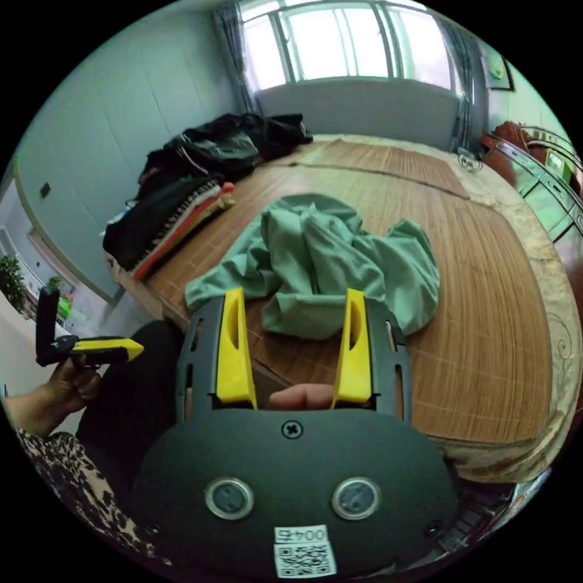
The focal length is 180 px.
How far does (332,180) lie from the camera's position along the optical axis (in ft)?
1.680

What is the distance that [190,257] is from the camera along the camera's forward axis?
0.394 meters

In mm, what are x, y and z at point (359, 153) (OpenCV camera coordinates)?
(340, -708, 696)

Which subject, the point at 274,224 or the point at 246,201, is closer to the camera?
the point at 274,224

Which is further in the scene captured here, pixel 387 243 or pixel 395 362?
pixel 387 243

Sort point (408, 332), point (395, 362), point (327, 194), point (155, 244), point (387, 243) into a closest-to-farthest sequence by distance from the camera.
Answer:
point (395, 362) → point (408, 332) → point (387, 243) → point (155, 244) → point (327, 194)

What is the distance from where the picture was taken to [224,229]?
0.436 m

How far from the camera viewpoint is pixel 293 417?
0.150 ft

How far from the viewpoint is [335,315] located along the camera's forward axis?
20.1cm

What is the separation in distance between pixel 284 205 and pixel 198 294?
0.963 feet

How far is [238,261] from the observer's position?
302 millimetres

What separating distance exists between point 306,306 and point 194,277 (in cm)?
27.4

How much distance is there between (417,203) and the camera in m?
0.386

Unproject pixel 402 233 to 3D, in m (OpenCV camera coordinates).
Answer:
(0.196, -0.104, 0.264)

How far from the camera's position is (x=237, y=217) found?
0.462 meters

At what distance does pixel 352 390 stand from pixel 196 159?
0.974 metres

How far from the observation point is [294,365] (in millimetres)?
212

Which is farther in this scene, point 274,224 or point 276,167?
point 276,167

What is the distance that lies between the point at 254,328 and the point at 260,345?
31 mm

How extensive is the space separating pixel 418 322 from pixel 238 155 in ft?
2.932

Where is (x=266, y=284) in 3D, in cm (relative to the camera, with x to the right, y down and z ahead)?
(-4.1, -1.1, 28.3)

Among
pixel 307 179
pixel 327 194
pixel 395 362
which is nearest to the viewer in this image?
pixel 395 362

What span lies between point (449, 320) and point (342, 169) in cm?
62.7
